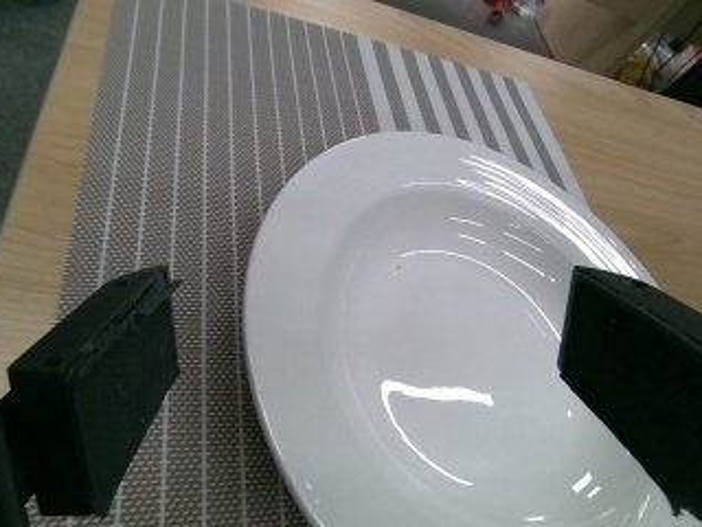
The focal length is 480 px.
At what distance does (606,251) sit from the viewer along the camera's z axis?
0.807 ft

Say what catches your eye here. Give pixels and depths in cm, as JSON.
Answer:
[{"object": "white plate", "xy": [431, 330], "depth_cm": 21.0}, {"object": "striped placemat", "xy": [191, 132], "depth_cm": 22.5}]

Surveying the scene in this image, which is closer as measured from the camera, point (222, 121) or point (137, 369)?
point (137, 369)

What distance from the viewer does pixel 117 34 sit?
23.9cm

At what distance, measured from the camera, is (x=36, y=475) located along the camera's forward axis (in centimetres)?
6.0

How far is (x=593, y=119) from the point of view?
39.5cm

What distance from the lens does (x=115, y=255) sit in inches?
7.05

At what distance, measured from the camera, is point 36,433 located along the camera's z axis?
5.8 cm

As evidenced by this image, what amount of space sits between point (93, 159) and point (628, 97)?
45.4 cm

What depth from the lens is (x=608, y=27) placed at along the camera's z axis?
1.904 metres

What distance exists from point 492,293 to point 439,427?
76 millimetres

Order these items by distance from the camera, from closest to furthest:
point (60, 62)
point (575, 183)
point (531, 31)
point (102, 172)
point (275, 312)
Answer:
point (275, 312), point (102, 172), point (60, 62), point (575, 183), point (531, 31)

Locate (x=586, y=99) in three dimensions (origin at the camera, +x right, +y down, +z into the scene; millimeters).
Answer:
(198, -138, 410)

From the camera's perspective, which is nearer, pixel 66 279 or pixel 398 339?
pixel 66 279

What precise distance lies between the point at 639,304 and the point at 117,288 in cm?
8.4

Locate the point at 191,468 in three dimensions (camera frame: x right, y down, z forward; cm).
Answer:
(-5.2, 6.7, 15.3)

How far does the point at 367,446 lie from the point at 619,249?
0.567 feet

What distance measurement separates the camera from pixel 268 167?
23.2cm
